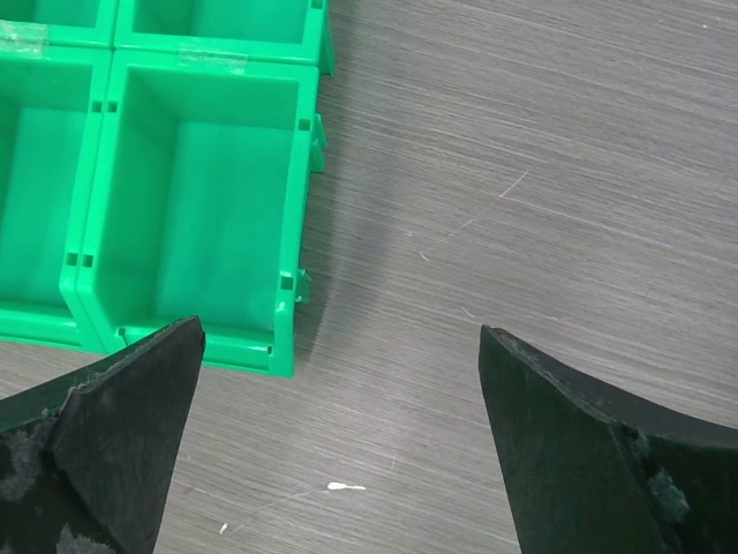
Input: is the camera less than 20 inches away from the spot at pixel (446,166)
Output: Yes
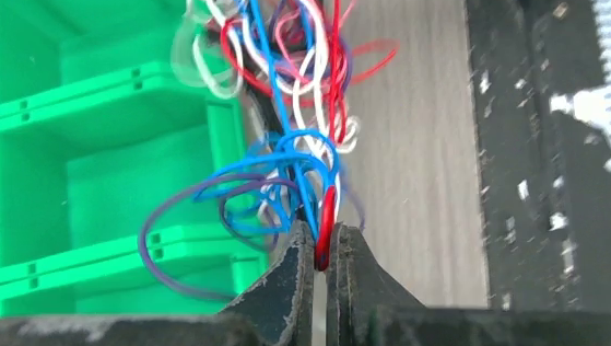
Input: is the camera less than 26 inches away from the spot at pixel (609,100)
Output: Yes
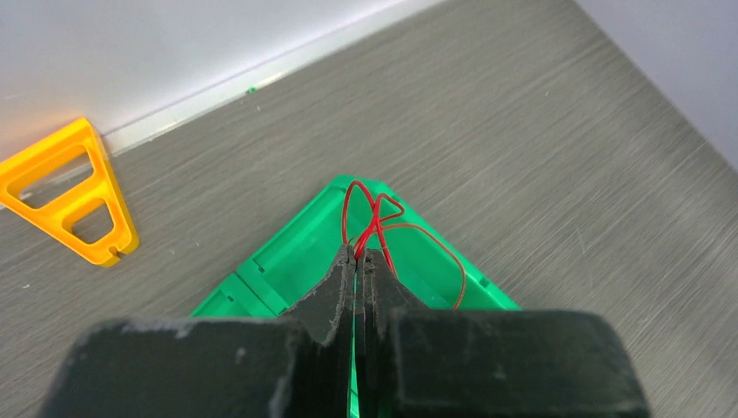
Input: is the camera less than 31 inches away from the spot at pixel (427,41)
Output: Yes
